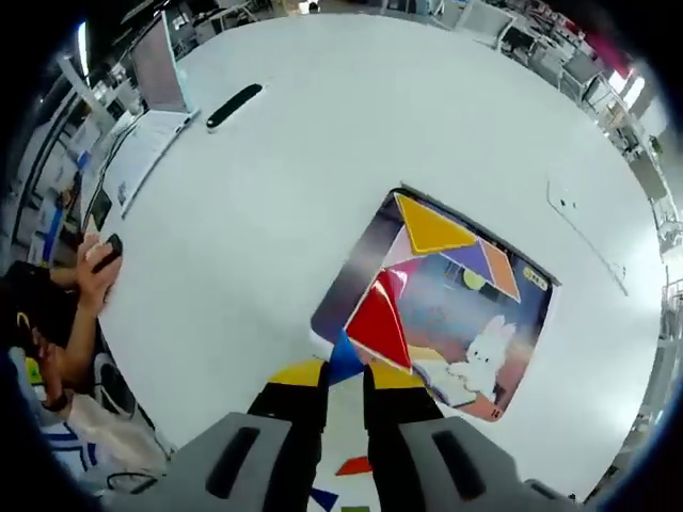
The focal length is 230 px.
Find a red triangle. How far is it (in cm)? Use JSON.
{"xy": [376, 328], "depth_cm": 16.9}
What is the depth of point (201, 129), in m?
0.294
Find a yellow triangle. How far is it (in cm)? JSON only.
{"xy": [432, 234], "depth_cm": 18.6}
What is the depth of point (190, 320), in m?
0.205
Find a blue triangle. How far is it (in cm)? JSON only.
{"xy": [347, 365], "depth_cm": 11.6}
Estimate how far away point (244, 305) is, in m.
0.204
